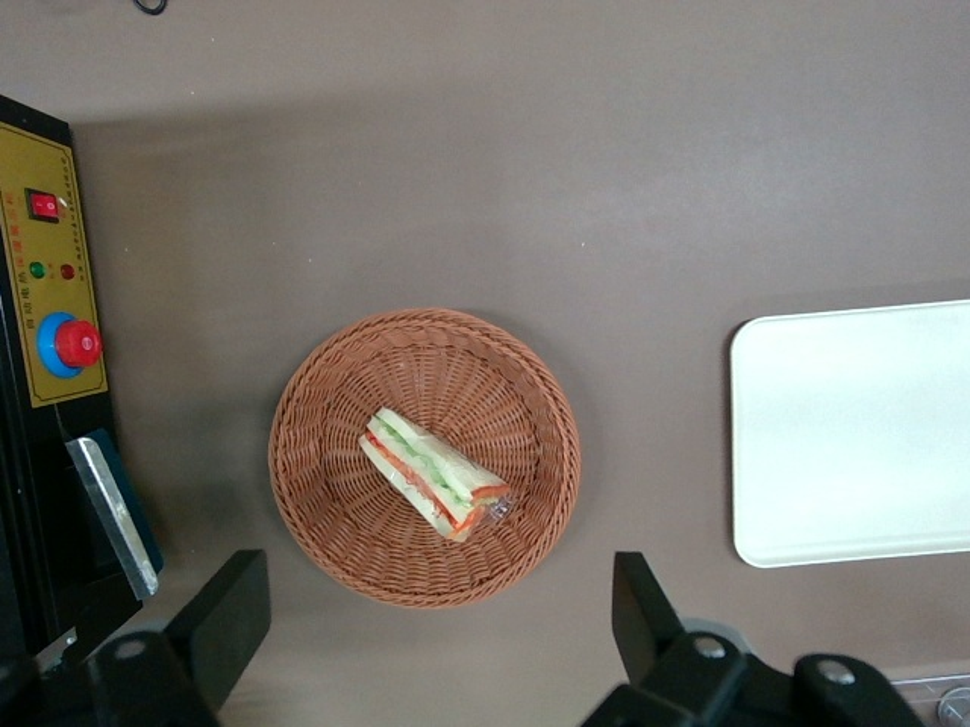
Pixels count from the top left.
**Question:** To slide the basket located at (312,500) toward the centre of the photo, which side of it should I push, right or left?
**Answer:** Left.

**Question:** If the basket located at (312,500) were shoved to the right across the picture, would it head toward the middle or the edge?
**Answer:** The middle.

